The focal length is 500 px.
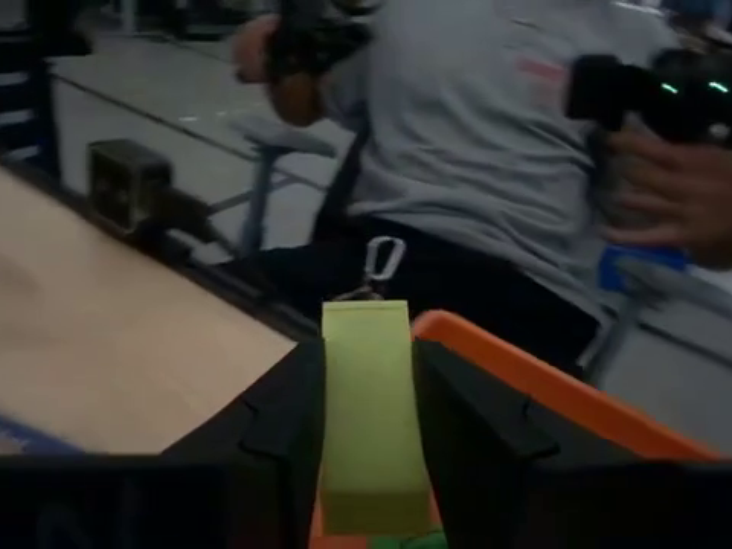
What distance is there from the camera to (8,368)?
202 mm

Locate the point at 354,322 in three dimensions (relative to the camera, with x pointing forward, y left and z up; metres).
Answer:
(0.105, 0.003, -0.010)

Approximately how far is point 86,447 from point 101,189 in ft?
0.54

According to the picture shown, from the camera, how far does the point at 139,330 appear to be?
0.24 meters

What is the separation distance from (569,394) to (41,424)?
7.84 inches

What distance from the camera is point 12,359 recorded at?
8.14 inches

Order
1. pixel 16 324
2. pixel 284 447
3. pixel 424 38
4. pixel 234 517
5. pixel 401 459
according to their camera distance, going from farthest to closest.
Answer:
pixel 424 38, pixel 16 324, pixel 401 459, pixel 284 447, pixel 234 517

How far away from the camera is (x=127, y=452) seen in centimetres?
18.7

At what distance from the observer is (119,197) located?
10.97 inches

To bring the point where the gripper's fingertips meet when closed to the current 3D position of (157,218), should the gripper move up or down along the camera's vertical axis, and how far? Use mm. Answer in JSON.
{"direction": "up", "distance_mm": 53}

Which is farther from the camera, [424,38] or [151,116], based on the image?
[151,116]

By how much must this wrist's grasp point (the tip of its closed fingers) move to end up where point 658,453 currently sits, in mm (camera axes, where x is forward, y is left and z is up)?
(60, -95, -40)

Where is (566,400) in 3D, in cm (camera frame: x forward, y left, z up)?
(17.8, -7.1, -4.4)

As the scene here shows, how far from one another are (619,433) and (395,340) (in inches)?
4.49

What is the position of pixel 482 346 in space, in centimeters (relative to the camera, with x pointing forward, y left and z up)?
(18.5, -4.3, -2.7)

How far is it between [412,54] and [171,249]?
340 mm

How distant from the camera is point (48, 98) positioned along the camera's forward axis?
0.61 metres

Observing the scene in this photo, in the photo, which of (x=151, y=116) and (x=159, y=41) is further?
(x=159, y=41)

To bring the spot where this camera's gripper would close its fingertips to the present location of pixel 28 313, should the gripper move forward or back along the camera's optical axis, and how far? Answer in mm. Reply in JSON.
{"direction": "forward", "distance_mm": 123}

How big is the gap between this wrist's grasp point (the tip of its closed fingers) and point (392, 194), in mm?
426

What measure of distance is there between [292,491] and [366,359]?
41 millimetres

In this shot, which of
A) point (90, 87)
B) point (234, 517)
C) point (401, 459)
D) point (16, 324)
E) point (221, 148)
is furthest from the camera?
point (90, 87)

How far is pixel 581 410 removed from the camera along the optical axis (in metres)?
0.18

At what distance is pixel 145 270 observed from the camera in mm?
283

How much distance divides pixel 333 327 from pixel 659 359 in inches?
56.25

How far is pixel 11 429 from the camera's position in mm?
177

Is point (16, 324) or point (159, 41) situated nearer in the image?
point (16, 324)
